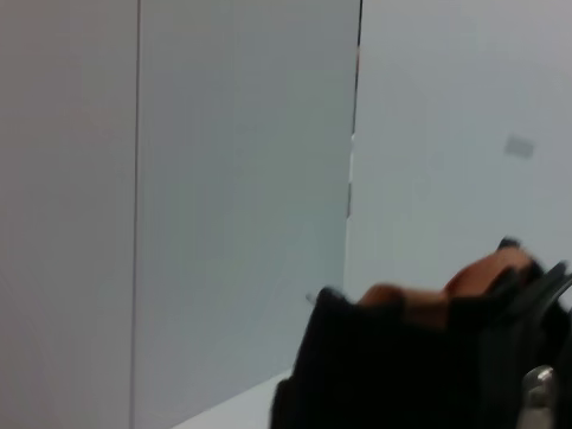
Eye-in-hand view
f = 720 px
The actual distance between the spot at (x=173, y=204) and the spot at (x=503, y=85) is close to forty-three centimetres.
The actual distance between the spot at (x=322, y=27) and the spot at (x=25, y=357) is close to fifty centimetres.
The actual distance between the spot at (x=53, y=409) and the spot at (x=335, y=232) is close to forty-six centimetres.
